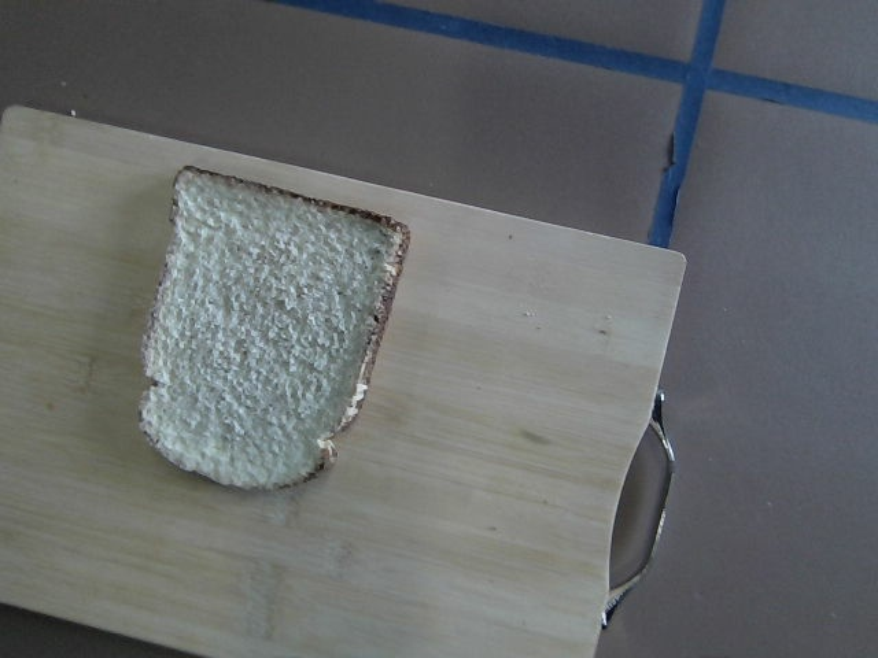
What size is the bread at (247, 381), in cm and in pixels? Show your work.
True span ≈ 14.1 cm
Edges: (221, 483), (296, 195)
Apparent span = √((296 - 221)² + (483 - 195)²) = 298 px
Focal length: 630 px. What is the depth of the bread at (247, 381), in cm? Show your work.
Depth = focal length · true span / apparent span = 630 · 14.1 / 298 = 29.8 cm
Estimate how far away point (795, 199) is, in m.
0.304
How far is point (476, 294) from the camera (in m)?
0.302
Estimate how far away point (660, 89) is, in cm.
30.6
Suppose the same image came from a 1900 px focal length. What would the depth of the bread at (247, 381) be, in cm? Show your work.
Depth = focal length · true span / apparent span = 1900 · 14.1 / 298 = 89.9 cm
